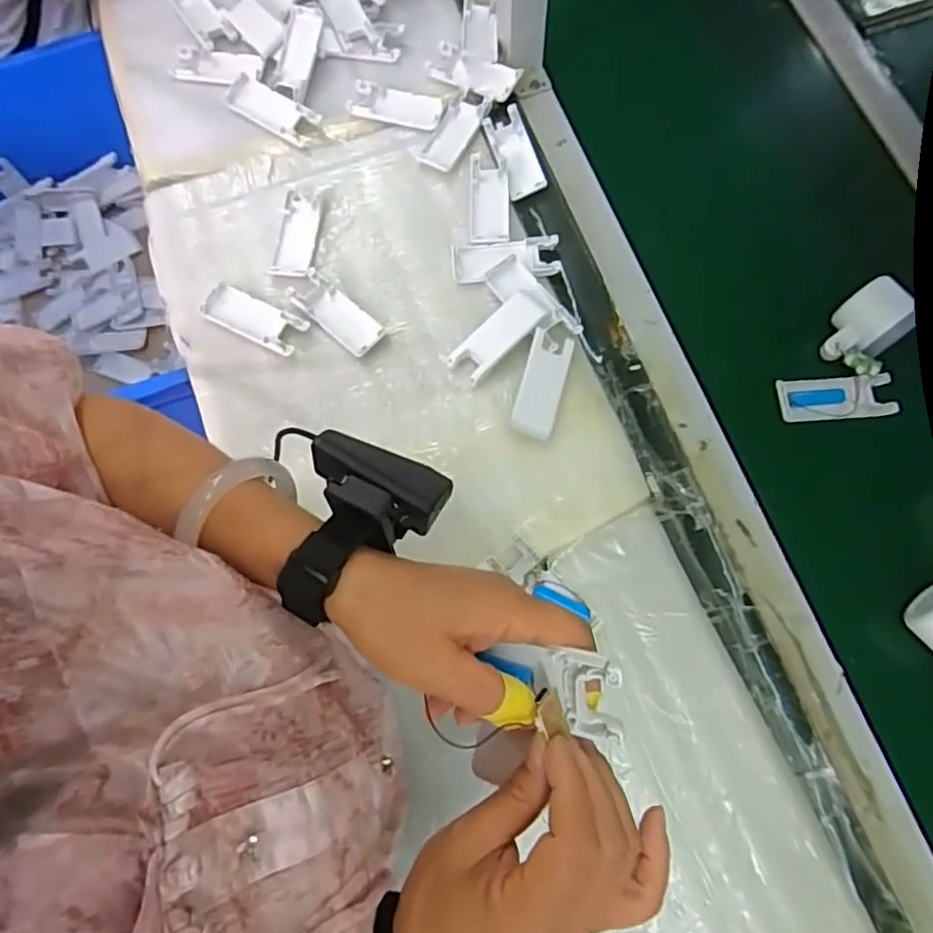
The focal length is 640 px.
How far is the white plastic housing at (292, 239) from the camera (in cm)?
64.6
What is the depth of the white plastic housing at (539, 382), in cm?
58.8
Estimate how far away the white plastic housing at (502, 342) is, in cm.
60.5
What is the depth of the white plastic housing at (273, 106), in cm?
68.8
